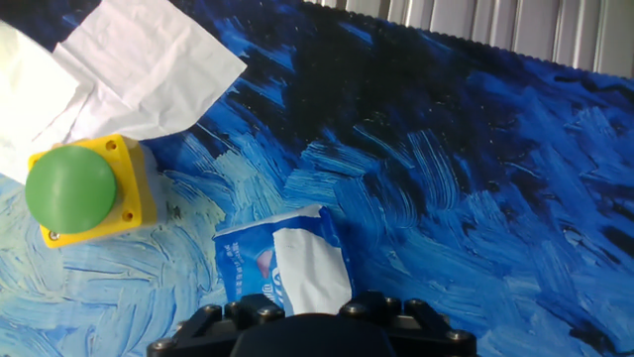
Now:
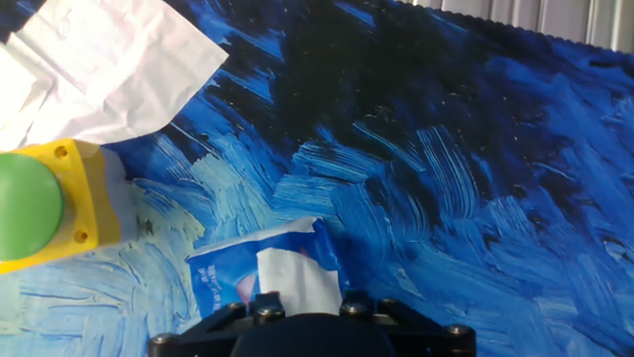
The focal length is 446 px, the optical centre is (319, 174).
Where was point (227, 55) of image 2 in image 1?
[245, 65]
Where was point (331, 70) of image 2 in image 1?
[335, 81]
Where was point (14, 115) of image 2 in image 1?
[59, 114]
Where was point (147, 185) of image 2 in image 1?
[175, 176]
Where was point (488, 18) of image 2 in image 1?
[469, 38]
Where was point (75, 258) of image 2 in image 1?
[113, 238]
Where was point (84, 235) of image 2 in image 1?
[130, 215]
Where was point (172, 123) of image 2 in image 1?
[198, 123]
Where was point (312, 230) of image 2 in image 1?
[318, 215]
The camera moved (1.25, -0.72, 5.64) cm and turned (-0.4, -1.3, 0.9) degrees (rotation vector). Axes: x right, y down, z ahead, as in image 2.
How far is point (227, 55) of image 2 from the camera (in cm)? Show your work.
Same point in image 1: (245, 65)
Lens distortion: small
Corrected for the turn = (245, 65) rotated by (0.4, 1.3, -0.9) degrees = (254, 63)
Parallax in x = 254 - 227 = 27 px
Pixels from centre = 254 - 319 = -65 px
Depth = (focal length * move right - pixels from centre * move ahead) / parallax = (446 * 1.25 - (-65) * 5.64) / 27 = (557.5 - (-366.6)) / 27 = 924.1 / 27 = 34.2 cm
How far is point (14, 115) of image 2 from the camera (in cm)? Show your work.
Same point in image 1: (59, 114)
Lens distortion: small
Corrected for the turn = (59, 114) rotated by (0.4, 1.3, -0.9) degrees = (71, 116)
Parallax in x = 71 - 14 = 57 px
Pixels from centre = 71 - 319 = -248 px
Depth = (focal length * move right - pixels from centre * move ahead) / parallax = (446 * 1.25 - (-248) * 5.64) / 57 = (557.5 - (-1398.72)) / 57 = 1956.22 / 57 = 34.3 cm
